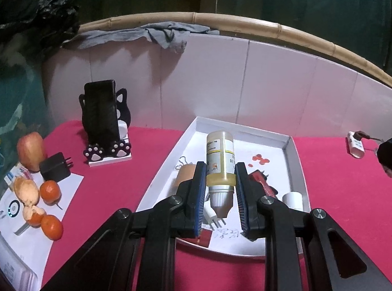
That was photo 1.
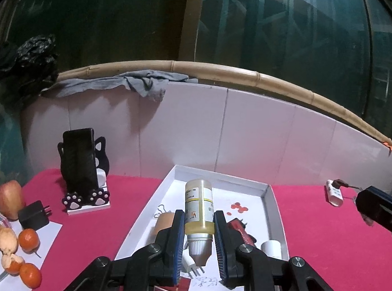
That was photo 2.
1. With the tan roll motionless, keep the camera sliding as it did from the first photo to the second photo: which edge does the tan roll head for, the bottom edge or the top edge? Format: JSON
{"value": "the bottom edge"}
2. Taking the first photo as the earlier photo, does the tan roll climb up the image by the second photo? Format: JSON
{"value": "no"}
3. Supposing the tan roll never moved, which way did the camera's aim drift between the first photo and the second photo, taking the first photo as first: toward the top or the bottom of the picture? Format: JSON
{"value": "the top"}
